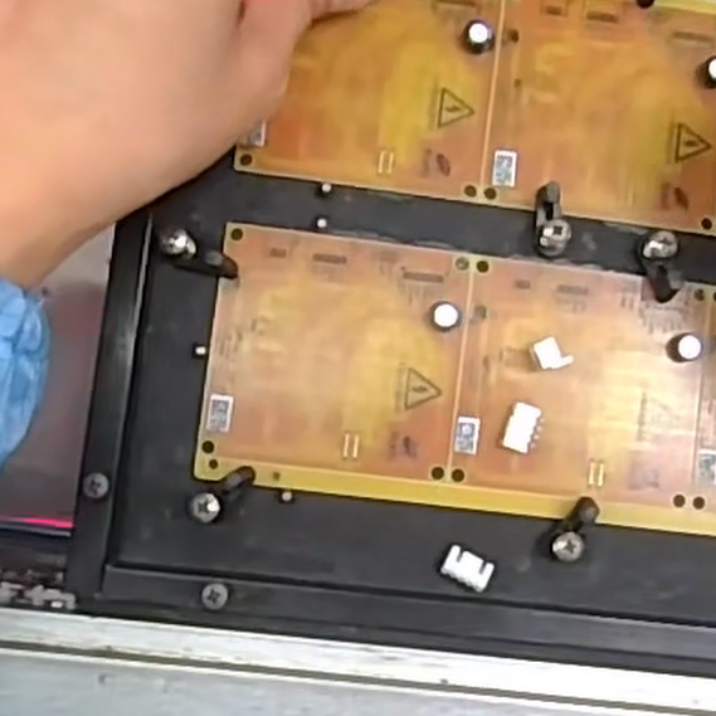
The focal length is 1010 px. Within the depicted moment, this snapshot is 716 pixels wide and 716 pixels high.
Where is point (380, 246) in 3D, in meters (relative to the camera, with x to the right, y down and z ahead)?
(0.007, -0.032, 0.295)

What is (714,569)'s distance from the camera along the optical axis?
286 millimetres

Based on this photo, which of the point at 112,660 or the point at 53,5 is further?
the point at 112,660

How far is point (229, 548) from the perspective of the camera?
29.2 centimetres

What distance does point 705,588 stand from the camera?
286 mm

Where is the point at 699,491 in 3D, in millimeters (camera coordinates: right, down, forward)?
(100, 39, 287)

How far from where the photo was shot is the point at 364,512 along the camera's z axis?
29.1 cm

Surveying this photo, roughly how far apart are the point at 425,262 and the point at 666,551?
111 mm

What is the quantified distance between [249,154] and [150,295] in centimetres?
4.9

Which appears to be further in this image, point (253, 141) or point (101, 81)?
point (253, 141)

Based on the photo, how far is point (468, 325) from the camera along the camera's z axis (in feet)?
0.96

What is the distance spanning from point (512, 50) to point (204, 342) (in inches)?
4.90

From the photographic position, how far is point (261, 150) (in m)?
0.30

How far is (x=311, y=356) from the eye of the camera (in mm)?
294

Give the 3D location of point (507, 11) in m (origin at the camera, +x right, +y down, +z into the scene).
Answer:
(0.045, -0.102, 0.298)

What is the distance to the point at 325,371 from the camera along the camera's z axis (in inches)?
11.55

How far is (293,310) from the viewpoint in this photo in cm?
29.5

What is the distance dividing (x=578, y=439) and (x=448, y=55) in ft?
0.39

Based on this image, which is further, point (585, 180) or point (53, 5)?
point (585, 180)

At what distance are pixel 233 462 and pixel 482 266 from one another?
9.1cm
